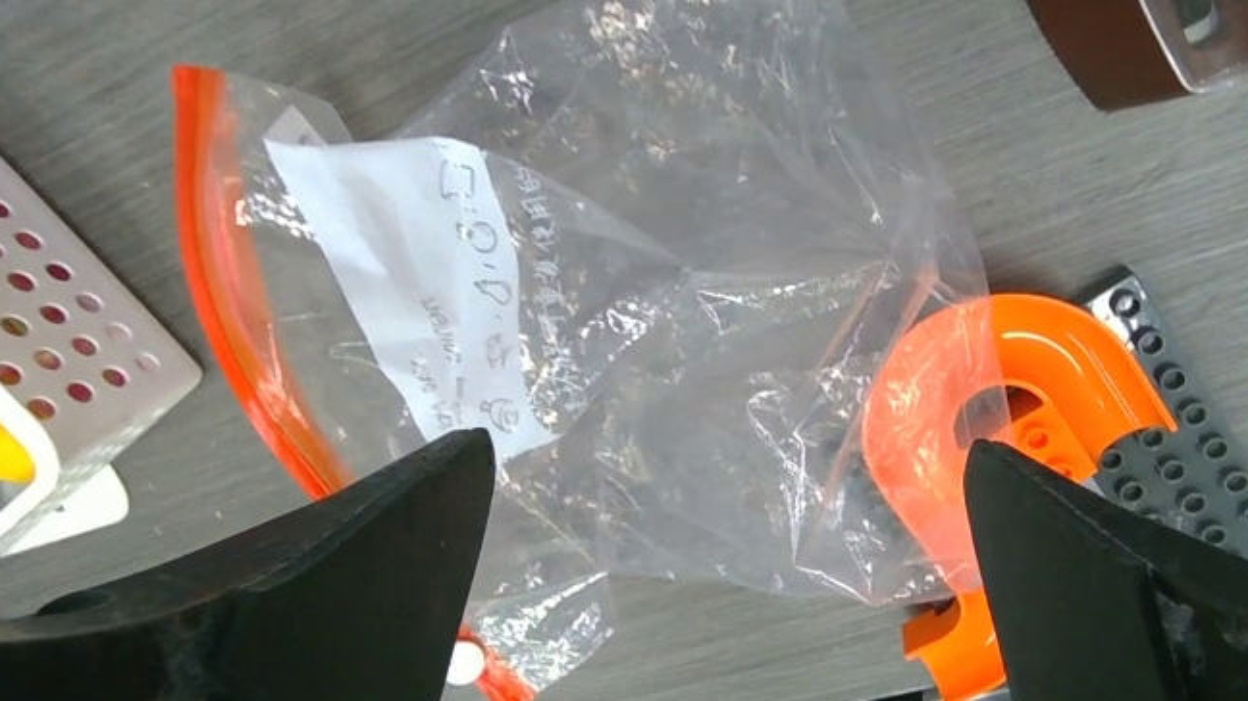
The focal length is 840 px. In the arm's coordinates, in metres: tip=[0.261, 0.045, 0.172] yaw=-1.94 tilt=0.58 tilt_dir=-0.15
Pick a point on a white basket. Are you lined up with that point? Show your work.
White basket: pixel (51, 345)
Going straight down, the gripper lands at: (791, 272)
Offset right in the picture ≈ -0.248 m
Offset up in the picture ≈ -0.023 m
Picture right, in the arm's axes = (cos(yaw), sin(yaw)) = (cos(-1.94), sin(-1.94)) = (-0.361, -0.933)
Picture up, in the arm's axes = (-sin(yaw), cos(yaw)) = (0.933, -0.361)
Move = offset right × picture right + offset up × picture up = -0.248 × (-0.361, -0.933) + (-0.023) × (0.933, -0.361) = (0.068, 0.240) m
New position = tip + move = (0.261, 0.045) + (0.068, 0.240) = (0.329, 0.285) m
Distance to move = √(0.068² + 0.240²) = 0.249 m
Lined up (within 0.02 m)? 0.249 ≥ 0.02, so no
